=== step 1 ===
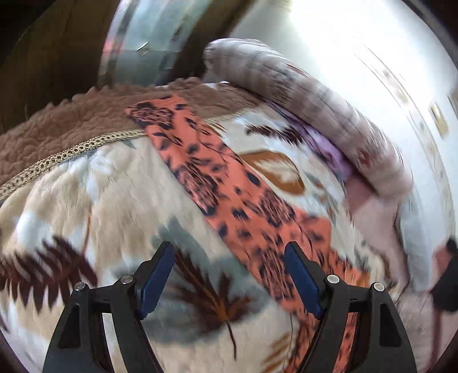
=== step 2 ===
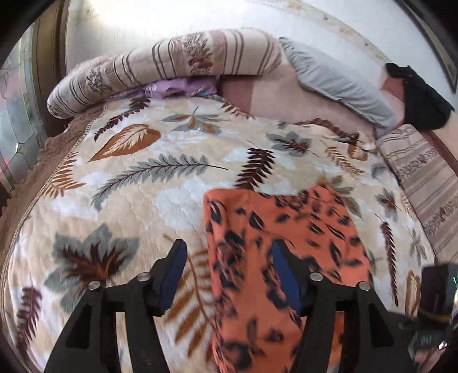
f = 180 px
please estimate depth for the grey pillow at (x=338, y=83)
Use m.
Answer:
0.416
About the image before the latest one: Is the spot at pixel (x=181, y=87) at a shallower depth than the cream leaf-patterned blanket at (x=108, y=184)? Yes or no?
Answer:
no
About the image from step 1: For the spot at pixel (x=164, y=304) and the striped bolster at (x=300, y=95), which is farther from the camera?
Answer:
striped bolster at (x=300, y=95)
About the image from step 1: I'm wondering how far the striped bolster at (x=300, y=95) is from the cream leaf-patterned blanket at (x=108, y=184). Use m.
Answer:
0.439
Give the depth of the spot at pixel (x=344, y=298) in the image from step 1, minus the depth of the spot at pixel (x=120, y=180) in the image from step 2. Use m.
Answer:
-0.210
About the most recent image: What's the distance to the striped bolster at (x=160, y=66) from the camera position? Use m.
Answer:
0.325
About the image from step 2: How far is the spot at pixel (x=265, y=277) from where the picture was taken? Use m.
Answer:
0.161
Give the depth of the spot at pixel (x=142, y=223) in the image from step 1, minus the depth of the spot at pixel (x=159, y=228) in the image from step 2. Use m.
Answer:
-0.062
